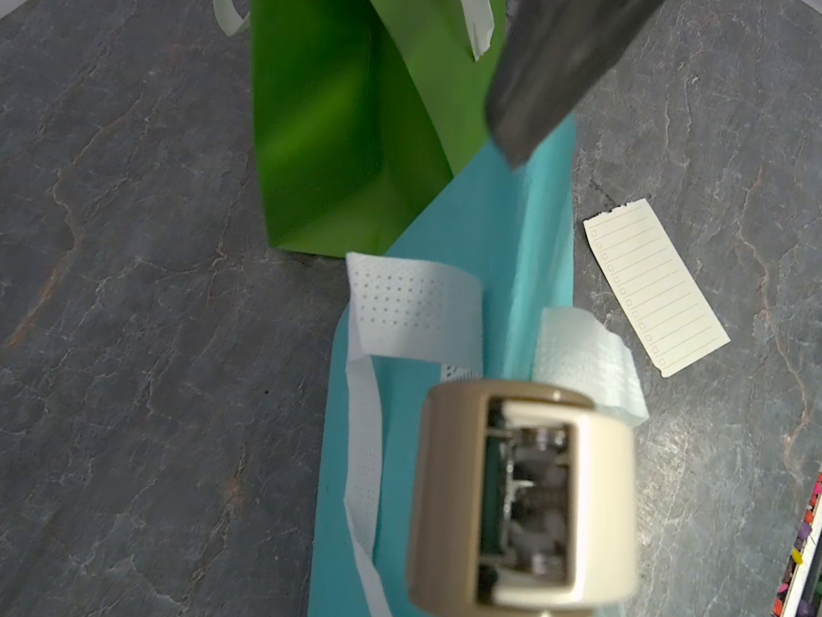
The green bag has a depth from the camera of 231 mm.
The span of the lined receipt along its longest direction is 132 mm.
Measured in 3D, the distance from the lined receipt at (665, 306) to the green bag at (371, 76) is 269 mm.
